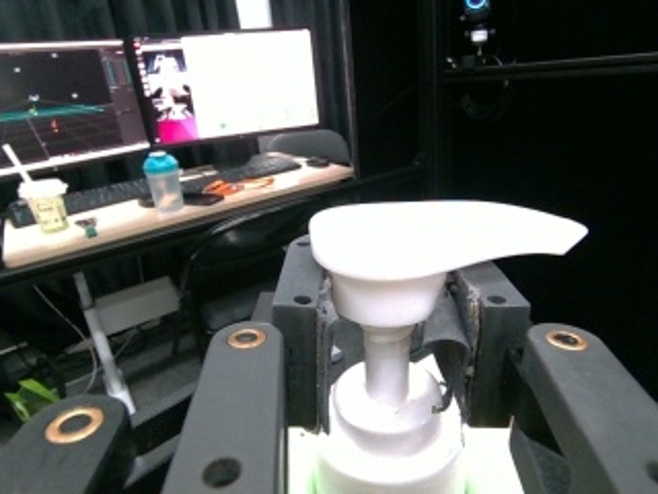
Could you figure out which of the white collar seen at (389, 433) and pixel (463, 136) is farther away?
Pixel (463, 136) is more distant.
Camera-to-desk seen at (163, 210) range? (in m)
1.24 m or so.
What is the Euclidean distance between the desk seen at (163, 210) and the white collar seen at (389, 433)? (in m)
That's roughly 1.25 m.
Need the closer of pixel (311, 93) and pixel (144, 44) to the camera.
Pixel (144, 44) is nearer the lens.
Give the depth of pixel (181, 134) relative to the camera. (in m)
1.53 m from the camera.
